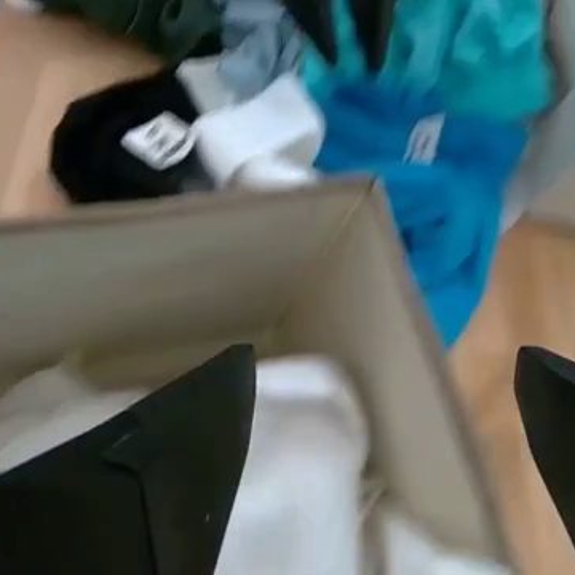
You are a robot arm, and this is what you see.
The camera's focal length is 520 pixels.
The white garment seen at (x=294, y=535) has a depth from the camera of 9 inches.
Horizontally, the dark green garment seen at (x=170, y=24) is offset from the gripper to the left.
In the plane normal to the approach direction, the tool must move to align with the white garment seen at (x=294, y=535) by 1 inch left and 5 inches down.
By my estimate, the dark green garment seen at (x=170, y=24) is 17 inches from the camera.
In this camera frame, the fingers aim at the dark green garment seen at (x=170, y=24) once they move up.
